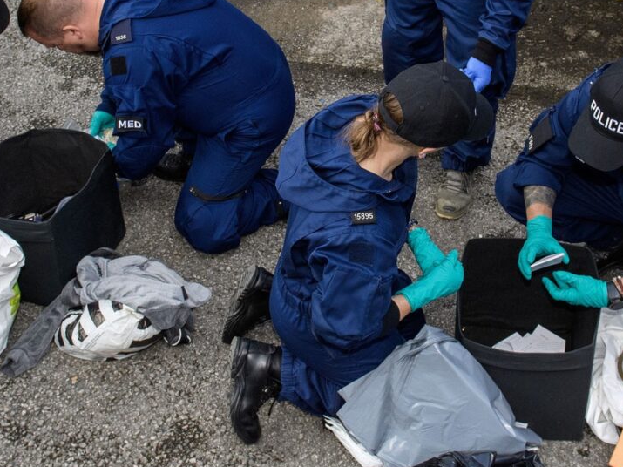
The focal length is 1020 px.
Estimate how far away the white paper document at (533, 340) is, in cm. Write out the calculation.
Edges: (493, 345), (565, 345)
Actual size ~ 24.2 cm
Apparent size = 565 - 493 = 72 px
Distance from the camera = focal length * actual size / apparent size = 1020 * 24.2 / 72 = 342.8 cm
